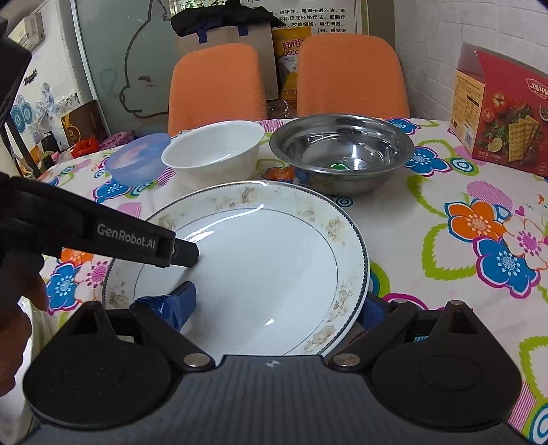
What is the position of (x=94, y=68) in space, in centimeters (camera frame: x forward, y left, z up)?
(114.4, 119.2, 102.7)

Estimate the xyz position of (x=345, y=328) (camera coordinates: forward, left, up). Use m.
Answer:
(0.102, -0.031, -0.046)

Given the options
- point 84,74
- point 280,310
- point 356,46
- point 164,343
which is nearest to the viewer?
point 164,343

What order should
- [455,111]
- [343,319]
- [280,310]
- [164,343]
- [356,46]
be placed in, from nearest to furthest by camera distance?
[164,343]
[343,319]
[280,310]
[455,111]
[356,46]

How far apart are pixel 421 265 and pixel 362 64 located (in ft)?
2.584

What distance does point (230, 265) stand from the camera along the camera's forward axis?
171 mm

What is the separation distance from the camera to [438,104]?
0.704 metres

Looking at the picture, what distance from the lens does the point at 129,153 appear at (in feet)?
1.092

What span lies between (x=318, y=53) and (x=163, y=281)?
84.0 centimetres

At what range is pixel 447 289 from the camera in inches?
6.01

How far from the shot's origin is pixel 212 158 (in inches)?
12.88

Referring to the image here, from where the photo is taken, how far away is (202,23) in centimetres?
84.1

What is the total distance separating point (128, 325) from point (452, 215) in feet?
0.871

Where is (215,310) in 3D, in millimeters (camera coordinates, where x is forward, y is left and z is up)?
(146, 36, -53)

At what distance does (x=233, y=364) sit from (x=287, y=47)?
126.4 centimetres

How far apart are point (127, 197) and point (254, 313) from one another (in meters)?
0.255

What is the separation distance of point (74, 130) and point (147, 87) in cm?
58.2

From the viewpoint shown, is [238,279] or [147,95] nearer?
[238,279]

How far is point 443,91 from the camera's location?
64.9 cm

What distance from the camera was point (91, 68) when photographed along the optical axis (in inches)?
44.89

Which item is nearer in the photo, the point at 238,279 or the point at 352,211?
the point at 238,279

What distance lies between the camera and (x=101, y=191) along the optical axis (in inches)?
13.03

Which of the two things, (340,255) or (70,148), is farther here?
(70,148)
